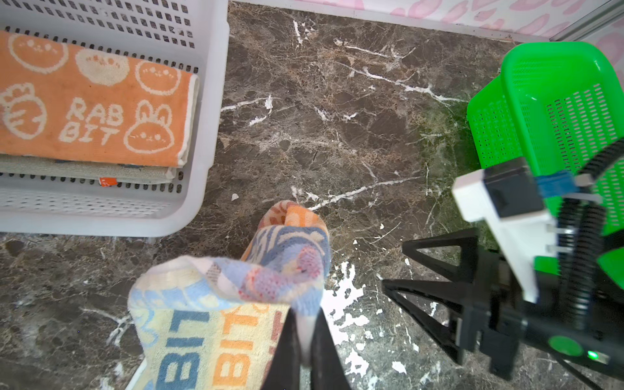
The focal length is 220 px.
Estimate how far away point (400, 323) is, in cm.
34.0
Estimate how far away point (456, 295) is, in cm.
17.0
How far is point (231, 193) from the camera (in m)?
0.30
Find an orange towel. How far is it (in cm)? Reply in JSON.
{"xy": [89, 104], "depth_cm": 24.4}
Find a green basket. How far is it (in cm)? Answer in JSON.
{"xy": [547, 114], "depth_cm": 45.4}
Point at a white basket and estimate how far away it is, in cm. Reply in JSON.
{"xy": [176, 33], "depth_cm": 27.9}
